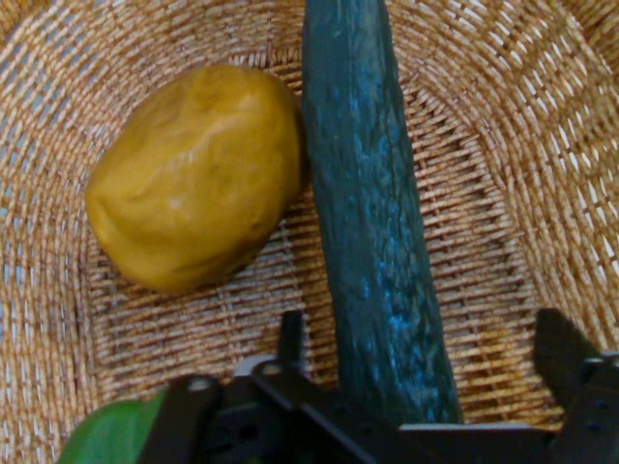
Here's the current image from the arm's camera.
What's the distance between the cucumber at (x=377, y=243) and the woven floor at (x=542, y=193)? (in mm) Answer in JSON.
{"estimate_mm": 87}
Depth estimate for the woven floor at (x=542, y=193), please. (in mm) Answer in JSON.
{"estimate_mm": 230}
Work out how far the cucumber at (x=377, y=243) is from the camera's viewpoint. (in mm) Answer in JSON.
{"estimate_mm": 181}
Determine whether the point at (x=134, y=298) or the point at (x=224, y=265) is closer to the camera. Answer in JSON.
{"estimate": "point at (x=224, y=265)"}
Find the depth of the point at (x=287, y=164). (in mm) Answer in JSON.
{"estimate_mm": 204}
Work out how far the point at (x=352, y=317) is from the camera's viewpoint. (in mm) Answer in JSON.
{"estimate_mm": 184}
